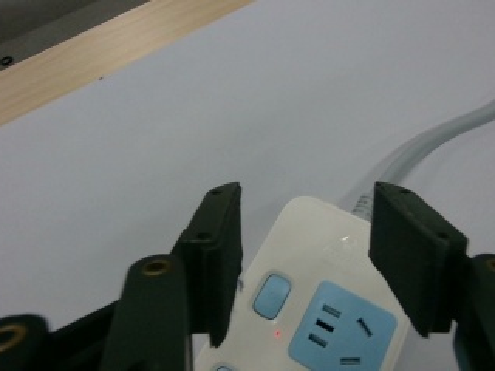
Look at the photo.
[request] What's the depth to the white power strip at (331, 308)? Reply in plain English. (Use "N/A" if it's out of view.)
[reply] The white power strip at (331, 308) sits 14.0 centimetres from the camera.
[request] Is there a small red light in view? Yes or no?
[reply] Yes
